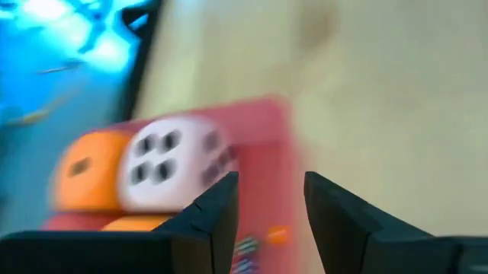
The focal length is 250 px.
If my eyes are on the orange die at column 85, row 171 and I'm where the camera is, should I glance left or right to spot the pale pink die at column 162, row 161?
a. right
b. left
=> a
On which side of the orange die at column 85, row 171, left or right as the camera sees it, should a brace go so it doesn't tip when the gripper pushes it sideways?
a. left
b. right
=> a
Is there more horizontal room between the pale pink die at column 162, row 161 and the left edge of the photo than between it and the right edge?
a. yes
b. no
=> b
